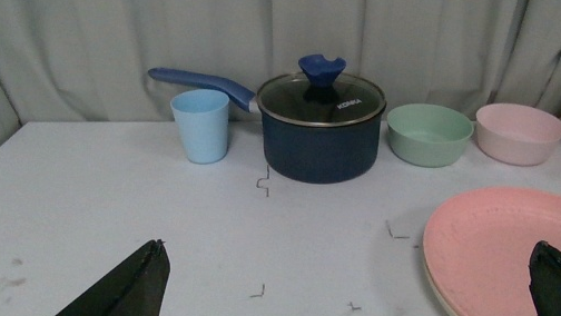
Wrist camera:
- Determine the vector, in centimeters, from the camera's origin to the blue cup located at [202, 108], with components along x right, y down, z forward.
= (-13.4, -5.9, 61.4)
